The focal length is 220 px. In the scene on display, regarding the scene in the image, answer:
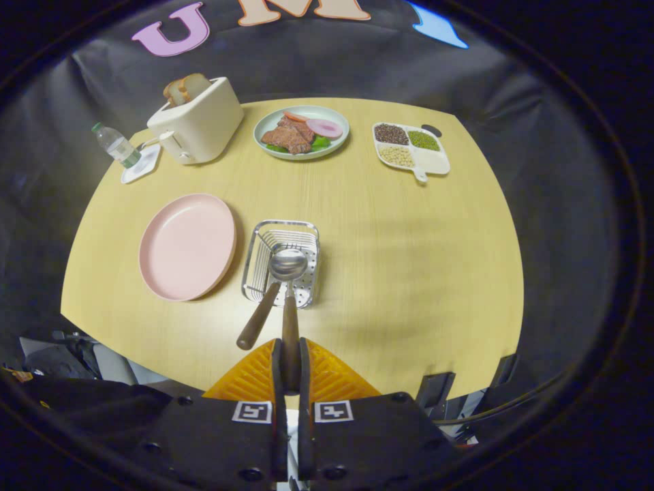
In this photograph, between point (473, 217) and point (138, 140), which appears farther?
point (138, 140)

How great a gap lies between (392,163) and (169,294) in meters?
0.48

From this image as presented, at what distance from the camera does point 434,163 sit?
393mm

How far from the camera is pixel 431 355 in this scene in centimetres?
28.1

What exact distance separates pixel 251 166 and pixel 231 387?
17.06 inches

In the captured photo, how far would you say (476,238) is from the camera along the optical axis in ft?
1.15

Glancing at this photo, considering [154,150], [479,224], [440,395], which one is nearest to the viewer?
[440,395]

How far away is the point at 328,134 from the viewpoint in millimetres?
408

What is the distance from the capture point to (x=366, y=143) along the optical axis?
425 mm

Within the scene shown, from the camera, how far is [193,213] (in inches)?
14.14

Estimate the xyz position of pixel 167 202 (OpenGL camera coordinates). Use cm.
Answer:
(-33.5, 11.3, -38.1)

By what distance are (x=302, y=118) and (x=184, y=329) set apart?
53.5 cm

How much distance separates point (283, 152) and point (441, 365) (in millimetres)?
521

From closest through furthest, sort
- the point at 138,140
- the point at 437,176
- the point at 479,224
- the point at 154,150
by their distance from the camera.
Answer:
the point at 479,224 < the point at 437,176 < the point at 154,150 < the point at 138,140

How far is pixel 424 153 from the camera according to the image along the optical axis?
39.8cm

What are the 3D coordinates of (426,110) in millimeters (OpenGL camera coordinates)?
(321, 461, -494)

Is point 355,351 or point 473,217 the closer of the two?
point 355,351

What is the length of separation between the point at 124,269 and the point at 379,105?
2.582 feet

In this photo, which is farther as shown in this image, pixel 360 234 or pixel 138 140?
pixel 138 140

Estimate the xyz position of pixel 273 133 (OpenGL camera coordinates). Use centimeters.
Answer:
(-10.0, 26.8, -39.7)

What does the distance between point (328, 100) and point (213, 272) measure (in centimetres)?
57.3

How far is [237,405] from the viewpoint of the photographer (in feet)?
0.19

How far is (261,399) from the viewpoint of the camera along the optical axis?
68mm
